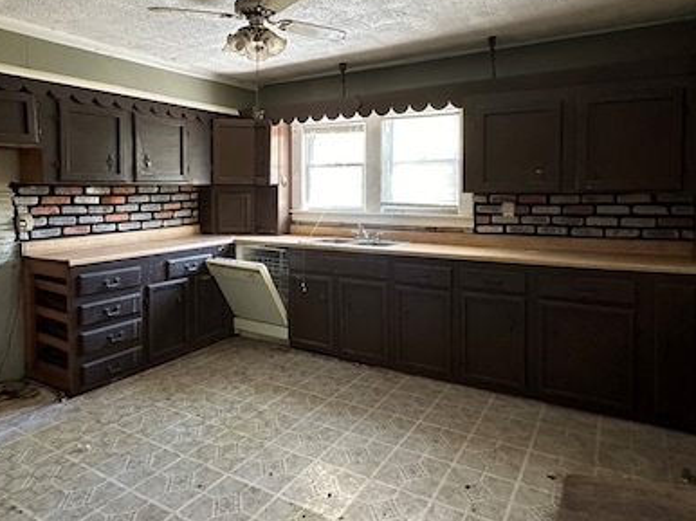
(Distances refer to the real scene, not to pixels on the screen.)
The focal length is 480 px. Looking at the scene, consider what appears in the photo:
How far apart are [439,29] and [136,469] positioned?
3.12m

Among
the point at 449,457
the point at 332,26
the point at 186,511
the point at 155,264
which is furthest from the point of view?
the point at 155,264

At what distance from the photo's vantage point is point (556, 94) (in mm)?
3035

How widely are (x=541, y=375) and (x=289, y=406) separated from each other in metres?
1.57

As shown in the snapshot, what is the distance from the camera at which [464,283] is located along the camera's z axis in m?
3.26

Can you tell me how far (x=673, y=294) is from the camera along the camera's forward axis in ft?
8.69

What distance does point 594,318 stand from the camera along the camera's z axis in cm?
287

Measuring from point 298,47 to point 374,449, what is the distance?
279 centimetres

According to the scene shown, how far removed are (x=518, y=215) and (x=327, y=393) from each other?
1.88 m

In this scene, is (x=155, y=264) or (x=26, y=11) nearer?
(x=26, y=11)

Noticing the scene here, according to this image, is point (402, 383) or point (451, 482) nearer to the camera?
point (451, 482)

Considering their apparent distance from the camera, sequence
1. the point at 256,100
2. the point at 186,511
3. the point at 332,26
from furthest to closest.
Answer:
the point at 256,100
the point at 332,26
the point at 186,511

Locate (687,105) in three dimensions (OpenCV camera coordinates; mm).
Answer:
(1997, -923, 2715)

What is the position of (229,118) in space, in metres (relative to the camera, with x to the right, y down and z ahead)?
(-1.12, -1.38, 4.45)

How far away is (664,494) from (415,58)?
318 centimetres

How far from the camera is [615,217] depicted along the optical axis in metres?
3.23

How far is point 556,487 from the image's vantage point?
229cm

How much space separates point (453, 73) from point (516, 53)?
0.49m

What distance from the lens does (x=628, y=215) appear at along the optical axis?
3185 mm

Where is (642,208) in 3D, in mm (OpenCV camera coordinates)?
(1944, -364, 3132)

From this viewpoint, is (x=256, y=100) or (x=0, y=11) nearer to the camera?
(x=0, y=11)

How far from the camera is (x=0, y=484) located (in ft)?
7.69

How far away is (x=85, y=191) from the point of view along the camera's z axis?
369 cm
